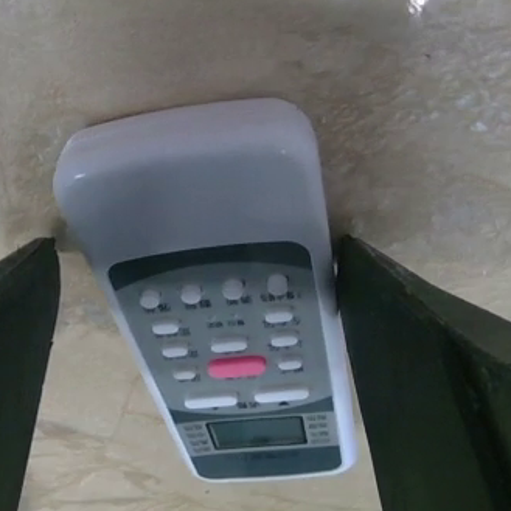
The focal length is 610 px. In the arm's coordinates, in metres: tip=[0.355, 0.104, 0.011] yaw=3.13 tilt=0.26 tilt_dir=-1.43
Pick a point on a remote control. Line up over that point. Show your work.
Remote control: at (193, 205)
Where the gripper would land: (197, 249)
Gap right in the image ~ 0.000 m
Gap up in the image ~ 0.027 m
Image right, in the arm's axes = (cos(yaw), sin(yaw)) = (cos(3.13), sin(3.13)) = (-1.000, 0.012)
Image up, in the arm's axes = (-sin(yaw), cos(yaw)) = (-0.012, -1.000)
Move = gap right * image right + gap up * image up = 0.000 * (-1.000, 0.012) + 0.027 * (-0.012, -1.000) = (0.000, -0.027) m
Target = tip + move = (0.355, 0.104) + (0.000, -0.027) = (0.355, 0.077) m
Length of the move = sqrt(0.000**2 + (-0.027)**2) = 0.027 m
Lined up to begin with (within 0.02 m)? 0.027 >= 0.02, so no
